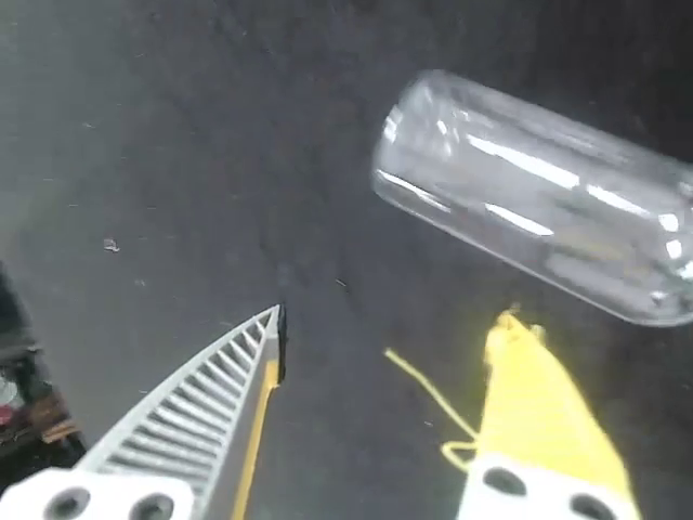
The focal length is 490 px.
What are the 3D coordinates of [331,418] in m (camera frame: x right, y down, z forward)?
(-0.001, 0.080, 0.238)

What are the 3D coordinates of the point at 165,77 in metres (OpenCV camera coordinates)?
(-0.084, -0.087, 0.245)

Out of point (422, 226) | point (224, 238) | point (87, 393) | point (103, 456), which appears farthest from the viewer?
point (87, 393)

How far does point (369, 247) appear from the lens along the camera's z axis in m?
0.196

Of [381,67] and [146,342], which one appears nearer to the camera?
[381,67]

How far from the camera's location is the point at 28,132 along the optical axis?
13.25 inches

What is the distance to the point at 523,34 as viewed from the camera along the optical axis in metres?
0.149

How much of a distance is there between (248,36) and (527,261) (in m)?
0.145

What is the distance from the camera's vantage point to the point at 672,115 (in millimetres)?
134

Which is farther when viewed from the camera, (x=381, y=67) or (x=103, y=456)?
(x=381, y=67)

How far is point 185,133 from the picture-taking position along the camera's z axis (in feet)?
0.810

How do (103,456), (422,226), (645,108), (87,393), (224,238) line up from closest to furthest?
(103,456)
(645,108)
(422,226)
(224,238)
(87,393)

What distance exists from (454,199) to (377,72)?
5.4cm

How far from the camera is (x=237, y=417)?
0.304ft

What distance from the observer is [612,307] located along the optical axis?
0.154 m

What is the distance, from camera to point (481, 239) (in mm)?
171

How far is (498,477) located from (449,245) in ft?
0.357

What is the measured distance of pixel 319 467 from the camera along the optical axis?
10.02 inches

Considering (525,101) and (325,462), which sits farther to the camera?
(325,462)

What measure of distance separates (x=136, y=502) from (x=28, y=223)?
36.5cm

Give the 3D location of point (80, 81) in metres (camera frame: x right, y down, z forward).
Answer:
(-0.148, -0.100, 0.289)

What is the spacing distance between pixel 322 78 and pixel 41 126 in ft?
0.760

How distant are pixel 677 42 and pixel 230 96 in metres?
0.167
